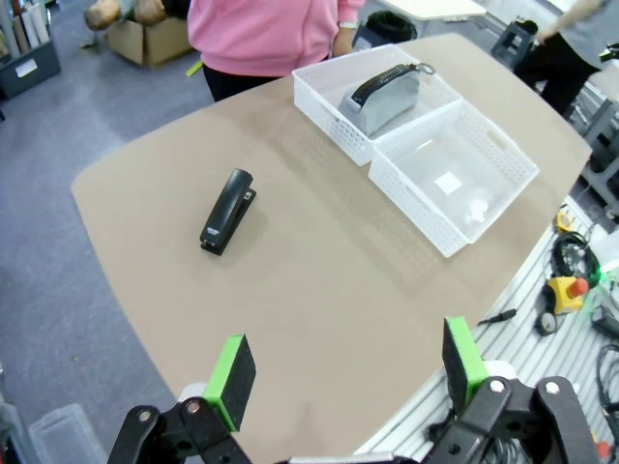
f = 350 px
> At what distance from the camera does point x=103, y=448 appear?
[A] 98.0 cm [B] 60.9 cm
[A]
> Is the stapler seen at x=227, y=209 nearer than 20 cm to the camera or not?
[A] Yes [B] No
[B]
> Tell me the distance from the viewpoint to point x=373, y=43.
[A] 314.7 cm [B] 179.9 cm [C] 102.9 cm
[B]
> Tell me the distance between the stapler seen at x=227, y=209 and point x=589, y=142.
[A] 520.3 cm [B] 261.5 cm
[B]
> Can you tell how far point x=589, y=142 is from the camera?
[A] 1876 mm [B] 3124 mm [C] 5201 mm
[A]
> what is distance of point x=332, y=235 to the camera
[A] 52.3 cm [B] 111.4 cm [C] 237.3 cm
[A]
